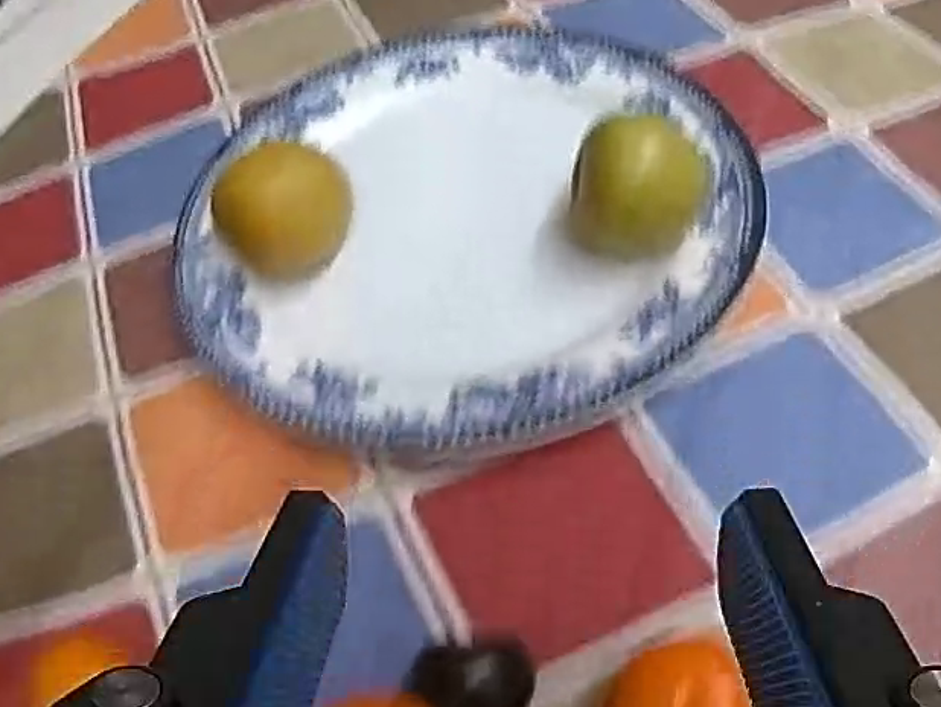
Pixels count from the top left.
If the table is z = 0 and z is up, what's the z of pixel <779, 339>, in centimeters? 0.0
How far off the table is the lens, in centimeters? 24.3
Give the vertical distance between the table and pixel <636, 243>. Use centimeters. 1.8
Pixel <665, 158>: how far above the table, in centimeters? 4.3
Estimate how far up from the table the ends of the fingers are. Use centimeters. 12.5
